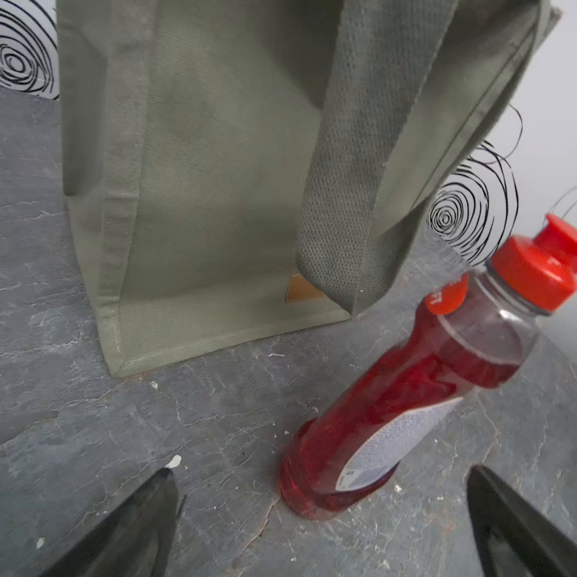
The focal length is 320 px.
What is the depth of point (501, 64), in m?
0.219
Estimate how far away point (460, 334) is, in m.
0.126
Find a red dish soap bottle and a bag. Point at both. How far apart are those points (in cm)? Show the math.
Red dish soap bottle: at (469, 343), depth: about 12.5 cm
Bag: at (267, 129), depth: about 16.8 cm
Gap in the image plane: about 13.0 cm
Depth gap = 16.8 - 12.5 = 4.3 cm
Total distance = sqrt(gap in the image plane^2 + depth gap^2) = sqrt(13.0^2 + 4.3^2) = 13.7 cm
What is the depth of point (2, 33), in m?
0.423
